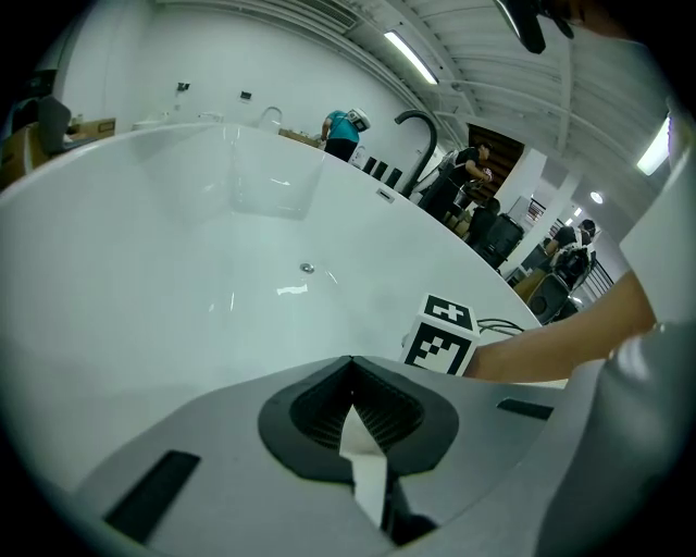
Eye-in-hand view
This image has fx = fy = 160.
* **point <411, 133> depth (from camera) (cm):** 318.9
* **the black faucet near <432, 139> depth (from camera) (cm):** 43.2
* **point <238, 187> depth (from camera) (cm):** 76.0
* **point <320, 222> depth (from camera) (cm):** 92.3
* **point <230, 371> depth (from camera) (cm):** 31.3
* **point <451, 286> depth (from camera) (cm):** 42.5
